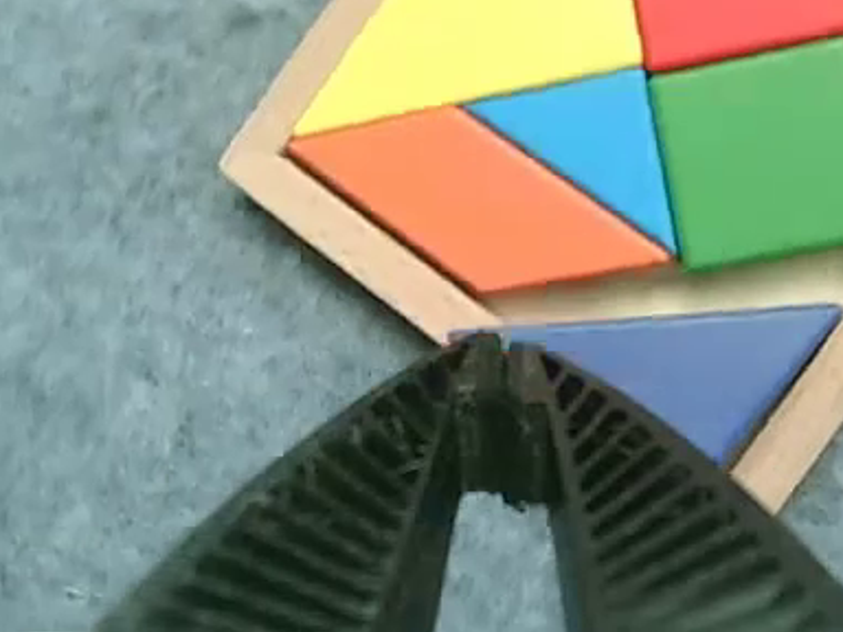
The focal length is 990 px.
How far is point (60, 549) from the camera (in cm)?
19.5
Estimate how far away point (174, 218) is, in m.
0.200
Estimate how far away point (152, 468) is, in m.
0.193
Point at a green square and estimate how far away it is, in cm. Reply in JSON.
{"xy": [767, 152], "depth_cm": 16.7}
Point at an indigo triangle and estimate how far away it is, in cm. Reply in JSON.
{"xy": [701, 363], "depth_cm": 16.7}
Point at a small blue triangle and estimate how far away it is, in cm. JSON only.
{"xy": [602, 130], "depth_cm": 17.3}
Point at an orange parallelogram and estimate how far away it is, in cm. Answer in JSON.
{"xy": [470, 196], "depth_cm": 17.7}
